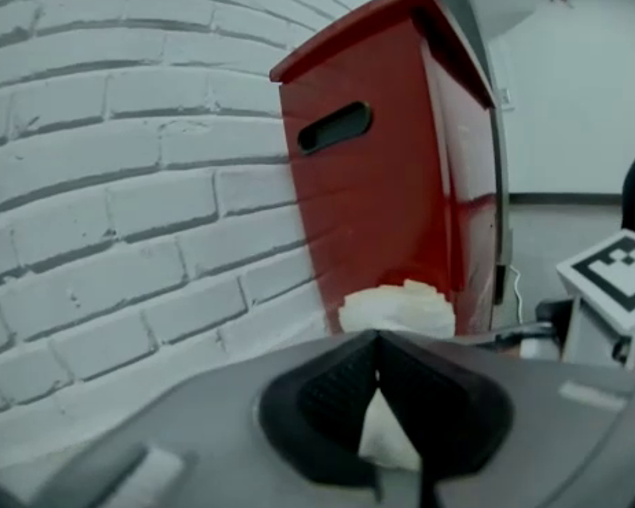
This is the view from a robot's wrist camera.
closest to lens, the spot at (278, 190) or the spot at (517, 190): the spot at (278, 190)
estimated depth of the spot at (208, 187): 23.5 centimetres
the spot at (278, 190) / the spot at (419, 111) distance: 21.8 centimetres
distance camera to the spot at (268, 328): 31.3 centimetres
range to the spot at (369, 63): 12.1 centimetres
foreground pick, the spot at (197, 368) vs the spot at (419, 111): the spot at (419, 111)
